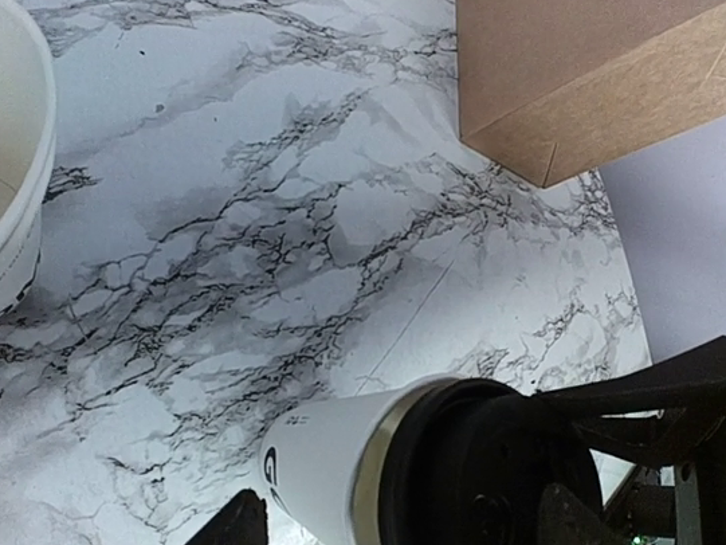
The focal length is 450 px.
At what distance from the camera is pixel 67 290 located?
0.601 feet

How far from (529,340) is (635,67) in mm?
231

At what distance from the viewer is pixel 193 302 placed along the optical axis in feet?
0.715

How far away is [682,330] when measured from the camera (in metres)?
0.519

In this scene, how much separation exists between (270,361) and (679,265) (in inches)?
21.89

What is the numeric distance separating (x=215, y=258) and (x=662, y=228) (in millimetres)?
570

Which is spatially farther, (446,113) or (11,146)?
(446,113)

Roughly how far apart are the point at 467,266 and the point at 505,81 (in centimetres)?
15.4

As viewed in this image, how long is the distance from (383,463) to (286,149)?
0.204 m

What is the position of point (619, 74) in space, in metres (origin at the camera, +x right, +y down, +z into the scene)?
(0.172, -0.136, 0.254)

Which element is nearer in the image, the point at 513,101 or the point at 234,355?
the point at 234,355

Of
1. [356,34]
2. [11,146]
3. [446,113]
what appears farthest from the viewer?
[446,113]

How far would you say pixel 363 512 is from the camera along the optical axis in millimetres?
114

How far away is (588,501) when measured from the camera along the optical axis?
0.124 meters

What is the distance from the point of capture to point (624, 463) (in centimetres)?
42.6

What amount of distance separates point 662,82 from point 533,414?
0.266m

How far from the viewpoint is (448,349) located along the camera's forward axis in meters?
0.307

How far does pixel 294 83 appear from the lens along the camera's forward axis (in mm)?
281

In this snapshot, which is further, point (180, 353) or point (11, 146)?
point (180, 353)

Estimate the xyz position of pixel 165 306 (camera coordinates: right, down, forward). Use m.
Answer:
(-0.097, 0.017, 0.210)

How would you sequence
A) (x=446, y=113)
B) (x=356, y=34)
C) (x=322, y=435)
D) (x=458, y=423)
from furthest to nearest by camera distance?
1. (x=446, y=113)
2. (x=356, y=34)
3. (x=322, y=435)
4. (x=458, y=423)

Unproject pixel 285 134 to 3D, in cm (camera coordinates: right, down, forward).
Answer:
(-4.9, -8.5, 26.9)

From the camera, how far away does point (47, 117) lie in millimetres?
83
